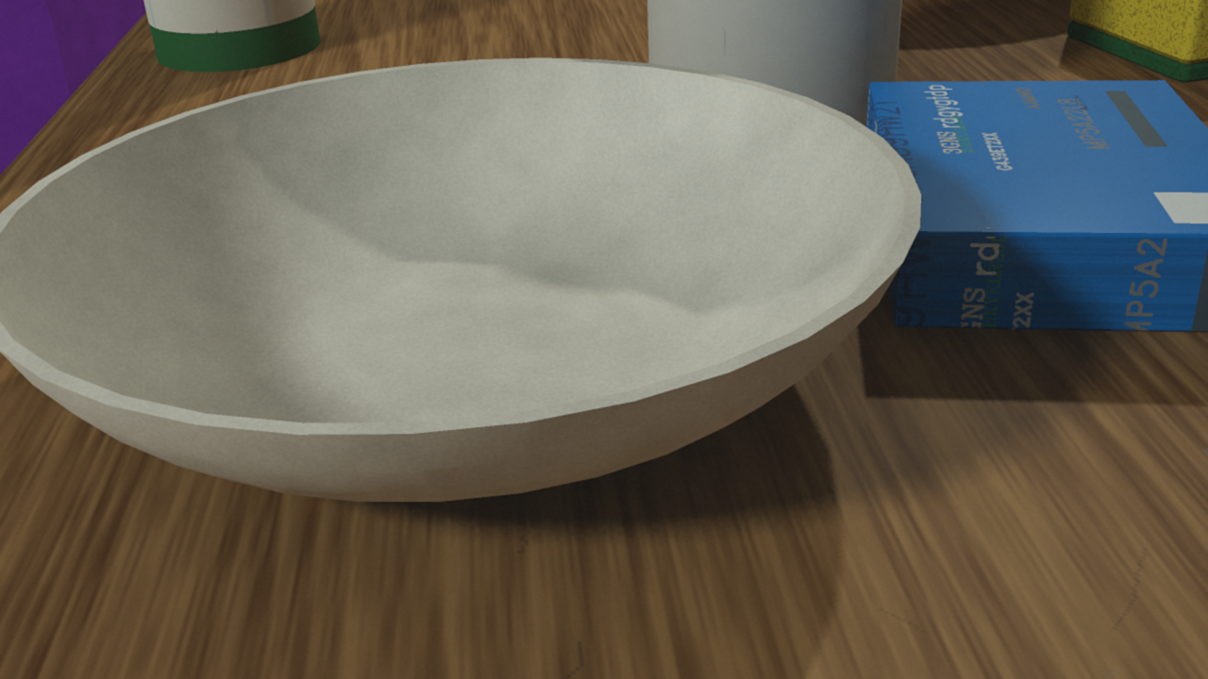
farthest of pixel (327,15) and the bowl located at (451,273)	pixel (327,15)
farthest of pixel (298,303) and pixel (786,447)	pixel (298,303)
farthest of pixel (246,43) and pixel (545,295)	pixel (246,43)
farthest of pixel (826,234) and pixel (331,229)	pixel (331,229)
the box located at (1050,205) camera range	281 millimeters
